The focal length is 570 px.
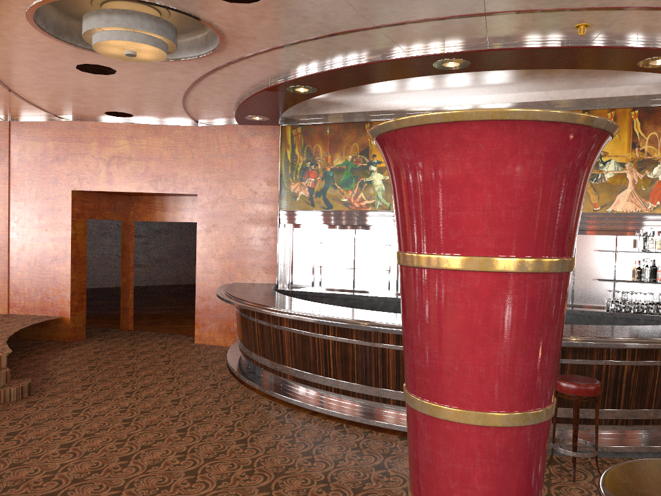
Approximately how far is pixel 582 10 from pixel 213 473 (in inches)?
177

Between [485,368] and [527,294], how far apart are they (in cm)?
12

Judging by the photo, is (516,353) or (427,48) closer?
(516,353)

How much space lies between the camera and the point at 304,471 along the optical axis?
176 inches

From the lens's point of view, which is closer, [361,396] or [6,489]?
[6,489]

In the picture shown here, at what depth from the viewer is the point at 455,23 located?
4690mm

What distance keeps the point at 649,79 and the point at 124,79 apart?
6232 mm

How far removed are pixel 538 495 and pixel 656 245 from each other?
7250 mm

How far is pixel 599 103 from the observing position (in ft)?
23.9

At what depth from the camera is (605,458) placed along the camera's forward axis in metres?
4.90

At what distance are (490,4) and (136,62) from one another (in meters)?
3.25

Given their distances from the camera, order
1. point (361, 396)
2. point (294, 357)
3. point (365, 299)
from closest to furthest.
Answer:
point (361, 396)
point (294, 357)
point (365, 299)

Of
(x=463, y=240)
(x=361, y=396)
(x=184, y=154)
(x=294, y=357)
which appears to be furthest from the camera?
(x=184, y=154)

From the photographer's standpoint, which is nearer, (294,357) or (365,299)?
(294,357)

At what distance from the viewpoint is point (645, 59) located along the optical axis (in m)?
5.27

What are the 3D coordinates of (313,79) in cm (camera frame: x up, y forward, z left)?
(193, 628, 19)

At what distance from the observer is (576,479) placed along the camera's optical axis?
14.6 ft

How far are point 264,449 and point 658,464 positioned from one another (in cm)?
331

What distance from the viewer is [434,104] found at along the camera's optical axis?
26.5 ft

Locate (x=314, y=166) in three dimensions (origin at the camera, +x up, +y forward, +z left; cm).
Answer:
(139, 889, 26)

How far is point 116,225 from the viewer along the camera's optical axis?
1864 centimetres

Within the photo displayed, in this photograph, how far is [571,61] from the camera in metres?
5.40

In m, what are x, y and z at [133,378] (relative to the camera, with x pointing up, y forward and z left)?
(-1.52, 7.13, 2.46)
